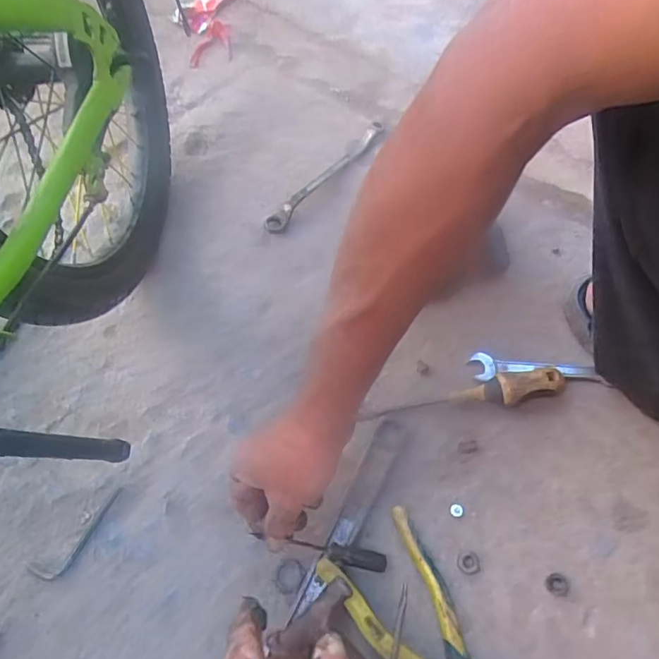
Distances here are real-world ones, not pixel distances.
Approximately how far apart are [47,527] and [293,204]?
43.0 cm

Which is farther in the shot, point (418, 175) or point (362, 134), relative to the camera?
point (362, 134)

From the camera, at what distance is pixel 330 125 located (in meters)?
0.732

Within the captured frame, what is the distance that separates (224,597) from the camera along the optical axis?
470 millimetres

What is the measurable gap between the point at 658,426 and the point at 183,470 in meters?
0.469

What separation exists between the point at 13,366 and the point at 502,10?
56.6 cm

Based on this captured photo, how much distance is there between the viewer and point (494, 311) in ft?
1.953

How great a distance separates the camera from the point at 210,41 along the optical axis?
79.0 cm

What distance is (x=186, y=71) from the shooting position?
2.547 feet

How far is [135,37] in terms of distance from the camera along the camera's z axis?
58.2 centimetres

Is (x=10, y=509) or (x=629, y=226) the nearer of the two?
(x=629, y=226)

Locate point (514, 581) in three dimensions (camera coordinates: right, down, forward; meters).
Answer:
(0.164, 0.222, 0.471)

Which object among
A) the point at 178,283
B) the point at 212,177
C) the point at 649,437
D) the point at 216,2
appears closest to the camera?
the point at 649,437

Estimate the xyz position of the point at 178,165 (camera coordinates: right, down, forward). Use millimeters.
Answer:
(-201, -218, 683)

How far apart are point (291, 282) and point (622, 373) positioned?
14.02 inches

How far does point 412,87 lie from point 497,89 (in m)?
0.578

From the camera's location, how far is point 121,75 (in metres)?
0.437

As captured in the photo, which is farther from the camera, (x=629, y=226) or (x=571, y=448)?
(x=571, y=448)

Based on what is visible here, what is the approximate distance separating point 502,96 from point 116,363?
0.474m

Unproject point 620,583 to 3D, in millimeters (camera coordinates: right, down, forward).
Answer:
(257, 223, 470)

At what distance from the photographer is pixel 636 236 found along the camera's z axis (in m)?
0.312

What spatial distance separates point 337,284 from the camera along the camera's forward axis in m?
0.335

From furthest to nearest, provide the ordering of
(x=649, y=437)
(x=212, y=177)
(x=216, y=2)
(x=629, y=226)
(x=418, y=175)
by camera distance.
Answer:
(x=216, y=2)
(x=212, y=177)
(x=649, y=437)
(x=629, y=226)
(x=418, y=175)
